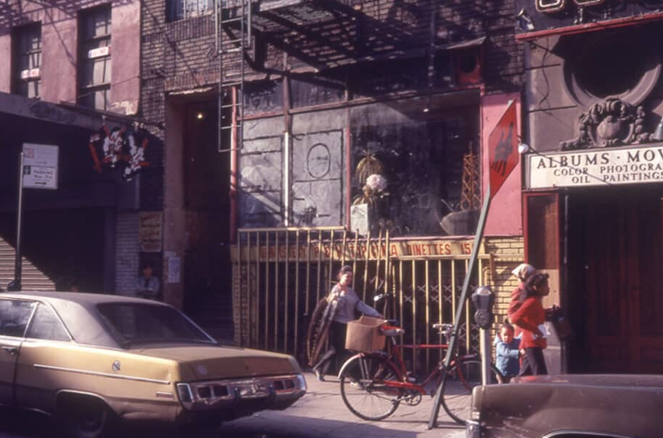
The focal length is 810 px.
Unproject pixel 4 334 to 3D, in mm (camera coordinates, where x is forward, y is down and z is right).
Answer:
(8307, 1188, -3348)

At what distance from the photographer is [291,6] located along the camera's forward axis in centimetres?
1279

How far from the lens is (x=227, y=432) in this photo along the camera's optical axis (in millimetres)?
8697

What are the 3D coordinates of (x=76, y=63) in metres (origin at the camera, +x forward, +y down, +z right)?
(16.70, -3.21, -5.25)

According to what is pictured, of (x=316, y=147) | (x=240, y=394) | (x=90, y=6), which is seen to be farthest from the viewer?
(x=90, y=6)

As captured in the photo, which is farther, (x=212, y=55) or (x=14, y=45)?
(x=14, y=45)

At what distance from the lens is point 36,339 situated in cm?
799

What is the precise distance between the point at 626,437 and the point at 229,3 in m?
11.8

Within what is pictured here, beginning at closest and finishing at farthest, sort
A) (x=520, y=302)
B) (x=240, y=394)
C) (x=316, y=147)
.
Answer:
(x=240, y=394) < (x=520, y=302) < (x=316, y=147)

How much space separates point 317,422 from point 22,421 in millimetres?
3254

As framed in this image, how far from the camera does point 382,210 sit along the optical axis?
43.2ft

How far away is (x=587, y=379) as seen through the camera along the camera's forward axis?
5757 mm

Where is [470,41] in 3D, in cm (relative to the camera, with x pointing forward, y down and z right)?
(1230, -268, 210)

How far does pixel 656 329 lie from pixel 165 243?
28.4ft

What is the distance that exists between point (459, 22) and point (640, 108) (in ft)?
10.1

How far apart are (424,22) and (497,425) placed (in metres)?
8.64

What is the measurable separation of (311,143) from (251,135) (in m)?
1.29

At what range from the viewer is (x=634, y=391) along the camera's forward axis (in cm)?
519

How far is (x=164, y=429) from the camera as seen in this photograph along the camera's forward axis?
743 centimetres

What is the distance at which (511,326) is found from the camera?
10733 millimetres

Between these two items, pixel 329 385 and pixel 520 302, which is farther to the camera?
pixel 329 385

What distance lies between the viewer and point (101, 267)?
16.3 m

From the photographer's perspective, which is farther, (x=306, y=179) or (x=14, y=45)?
(x=14, y=45)
